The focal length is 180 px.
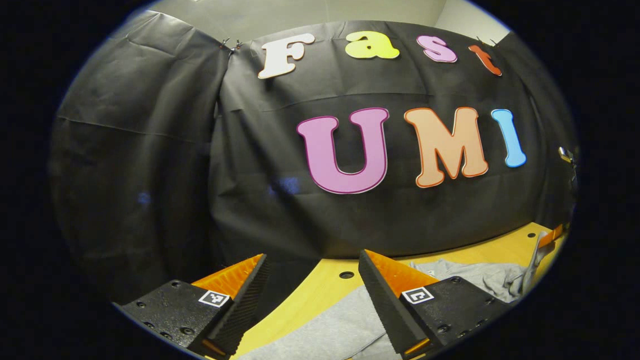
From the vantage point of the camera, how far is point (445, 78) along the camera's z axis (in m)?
0.494

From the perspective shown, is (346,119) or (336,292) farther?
(346,119)

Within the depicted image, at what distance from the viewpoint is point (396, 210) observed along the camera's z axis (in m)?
0.592

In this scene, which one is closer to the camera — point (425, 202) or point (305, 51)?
point (425, 202)

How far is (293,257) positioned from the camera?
67.4 cm

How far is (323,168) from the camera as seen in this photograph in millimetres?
629

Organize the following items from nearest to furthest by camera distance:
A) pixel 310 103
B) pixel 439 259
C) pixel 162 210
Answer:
pixel 162 210 < pixel 439 259 < pixel 310 103

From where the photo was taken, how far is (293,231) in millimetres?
680

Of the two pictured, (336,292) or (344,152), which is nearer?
(336,292)

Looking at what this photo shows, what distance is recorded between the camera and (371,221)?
615 mm

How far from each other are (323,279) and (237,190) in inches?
19.77

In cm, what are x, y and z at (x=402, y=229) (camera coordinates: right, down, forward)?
(30.6, 21.1, 59.5)

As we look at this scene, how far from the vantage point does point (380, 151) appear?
579 millimetres

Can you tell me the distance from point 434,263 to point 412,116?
58.9 centimetres

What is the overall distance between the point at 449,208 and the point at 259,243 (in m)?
0.749

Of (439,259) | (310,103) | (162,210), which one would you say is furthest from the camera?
(310,103)

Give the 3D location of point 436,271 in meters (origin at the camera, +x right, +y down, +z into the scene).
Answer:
(0.370, 0.329, 0.403)

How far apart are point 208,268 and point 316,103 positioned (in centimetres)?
85.8

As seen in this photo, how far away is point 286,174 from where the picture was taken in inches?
25.84

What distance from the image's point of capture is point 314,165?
634mm

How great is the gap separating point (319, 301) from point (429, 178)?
1.863 ft

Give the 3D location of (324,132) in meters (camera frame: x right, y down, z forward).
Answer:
(0.016, -0.191, 0.621)

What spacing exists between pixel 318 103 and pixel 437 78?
533 mm
